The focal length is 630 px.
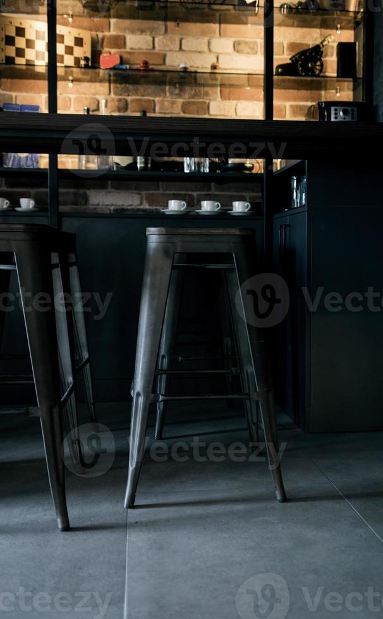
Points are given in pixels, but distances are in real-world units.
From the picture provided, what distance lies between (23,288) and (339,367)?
51.9 inches

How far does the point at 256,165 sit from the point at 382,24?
0.85 metres

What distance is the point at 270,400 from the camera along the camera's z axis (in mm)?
1756

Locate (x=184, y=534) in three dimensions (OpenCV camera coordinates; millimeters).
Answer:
(-16, 556, 1547)

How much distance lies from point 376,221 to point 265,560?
1434 millimetres

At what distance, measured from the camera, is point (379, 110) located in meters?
2.87

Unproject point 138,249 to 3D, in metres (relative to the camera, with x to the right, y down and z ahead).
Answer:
(-0.24, -0.27, 2.87)

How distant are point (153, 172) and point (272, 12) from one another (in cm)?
94

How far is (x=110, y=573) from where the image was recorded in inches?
52.9

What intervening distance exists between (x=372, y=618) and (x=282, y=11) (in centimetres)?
291

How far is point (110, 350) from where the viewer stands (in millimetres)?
2895

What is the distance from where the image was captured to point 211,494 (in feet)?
5.94

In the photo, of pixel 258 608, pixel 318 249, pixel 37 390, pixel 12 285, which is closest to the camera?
pixel 258 608

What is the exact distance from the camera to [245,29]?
314 cm

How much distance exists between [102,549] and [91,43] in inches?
98.2

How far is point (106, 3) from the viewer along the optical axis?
3.10 m

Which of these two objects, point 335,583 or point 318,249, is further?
point 318,249

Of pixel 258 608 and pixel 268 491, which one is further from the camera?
pixel 268 491

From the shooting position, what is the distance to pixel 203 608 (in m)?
1.21

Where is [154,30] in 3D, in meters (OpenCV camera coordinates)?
(-0.18, -1.40, 3.12)

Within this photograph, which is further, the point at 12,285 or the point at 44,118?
the point at 12,285

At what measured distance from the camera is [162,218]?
2.85 meters

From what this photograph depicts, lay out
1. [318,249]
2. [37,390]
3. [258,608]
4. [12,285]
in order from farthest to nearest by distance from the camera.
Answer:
[12,285]
[318,249]
[37,390]
[258,608]
